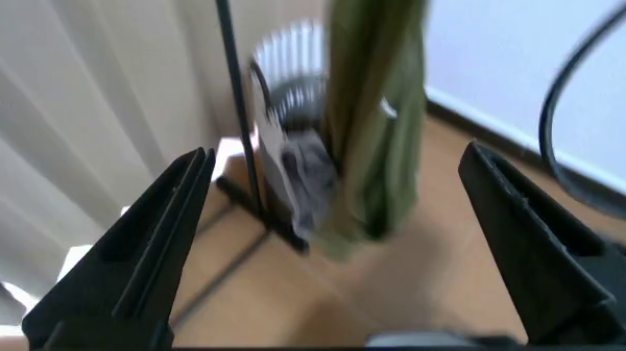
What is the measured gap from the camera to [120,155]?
0.812 meters

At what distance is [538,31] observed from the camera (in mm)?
1002

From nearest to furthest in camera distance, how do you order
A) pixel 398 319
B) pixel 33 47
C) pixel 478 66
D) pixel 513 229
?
pixel 513 229
pixel 33 47
pixel 398 319
pixel 478 66

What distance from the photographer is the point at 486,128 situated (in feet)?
4.238

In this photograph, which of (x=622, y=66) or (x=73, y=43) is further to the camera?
(x=622, y=66)

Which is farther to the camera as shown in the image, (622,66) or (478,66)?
(478,66)

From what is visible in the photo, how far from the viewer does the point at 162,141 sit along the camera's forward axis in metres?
0.904

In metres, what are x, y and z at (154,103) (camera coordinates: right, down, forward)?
(-0.387, -0.176, 0.820)

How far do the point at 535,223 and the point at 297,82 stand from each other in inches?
37.20

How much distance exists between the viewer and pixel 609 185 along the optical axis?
1.121 m

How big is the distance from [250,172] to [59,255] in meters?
0.524

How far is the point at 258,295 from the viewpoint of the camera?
90.7 centimetres

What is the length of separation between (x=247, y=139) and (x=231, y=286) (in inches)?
16.25

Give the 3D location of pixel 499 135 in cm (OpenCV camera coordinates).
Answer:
(69.7, -14.9, 127.1)

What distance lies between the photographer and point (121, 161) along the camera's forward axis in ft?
2.706

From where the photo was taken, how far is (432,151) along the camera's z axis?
1.272 metres

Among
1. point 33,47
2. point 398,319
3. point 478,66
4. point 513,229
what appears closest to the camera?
point 513,229

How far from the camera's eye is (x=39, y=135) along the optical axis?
2.146 ft

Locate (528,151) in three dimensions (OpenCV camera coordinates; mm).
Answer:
(778, -87, 1225)

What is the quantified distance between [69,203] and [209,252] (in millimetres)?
364

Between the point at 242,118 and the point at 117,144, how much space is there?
31.6 cm

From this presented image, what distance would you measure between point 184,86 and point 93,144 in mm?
250

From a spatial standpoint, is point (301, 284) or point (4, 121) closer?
point (4, 121)
